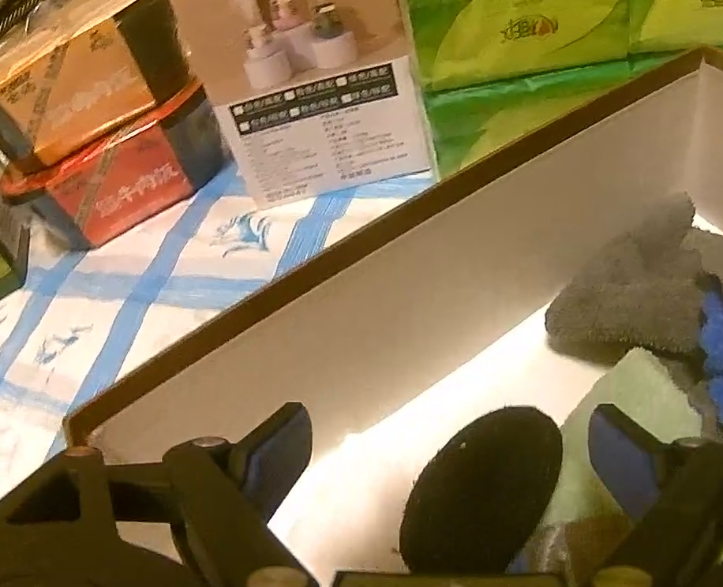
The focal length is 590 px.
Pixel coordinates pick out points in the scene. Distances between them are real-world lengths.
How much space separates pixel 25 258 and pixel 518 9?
454 millimetres

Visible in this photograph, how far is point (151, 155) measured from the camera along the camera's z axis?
16.77 inches

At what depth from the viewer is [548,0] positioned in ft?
0.952

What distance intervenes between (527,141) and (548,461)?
0.132 metres

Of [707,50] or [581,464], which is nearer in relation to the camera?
[581,464]

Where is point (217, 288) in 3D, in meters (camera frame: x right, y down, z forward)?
(-0.097, -0.003, 0.388)

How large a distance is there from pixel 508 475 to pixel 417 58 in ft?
0.746

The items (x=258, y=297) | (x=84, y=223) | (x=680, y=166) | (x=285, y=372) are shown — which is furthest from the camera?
(x=84, y=223)

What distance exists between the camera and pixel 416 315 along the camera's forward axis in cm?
25.4

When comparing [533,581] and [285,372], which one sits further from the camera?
[285,372]

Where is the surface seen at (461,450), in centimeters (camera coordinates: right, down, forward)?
(4.2, 6.9, 24.8)

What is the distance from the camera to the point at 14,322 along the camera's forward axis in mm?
430

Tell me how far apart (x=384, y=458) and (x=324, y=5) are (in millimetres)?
255

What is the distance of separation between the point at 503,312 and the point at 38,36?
400 mm

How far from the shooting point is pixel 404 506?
0.856 ft

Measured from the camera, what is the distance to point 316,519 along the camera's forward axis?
26.6 cm

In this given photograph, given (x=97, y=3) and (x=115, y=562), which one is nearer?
(x=115, y=562)

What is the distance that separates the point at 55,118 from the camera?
37.8cm

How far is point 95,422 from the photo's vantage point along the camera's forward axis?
196mm

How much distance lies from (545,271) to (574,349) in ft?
0.145

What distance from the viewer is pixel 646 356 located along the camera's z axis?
0.678 ft

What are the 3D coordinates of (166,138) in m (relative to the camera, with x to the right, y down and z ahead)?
(-0.152, -0.115, 0.422)

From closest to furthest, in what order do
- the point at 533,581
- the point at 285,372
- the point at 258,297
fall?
the point at 533,581, the point at 258,297, the point at 285,372
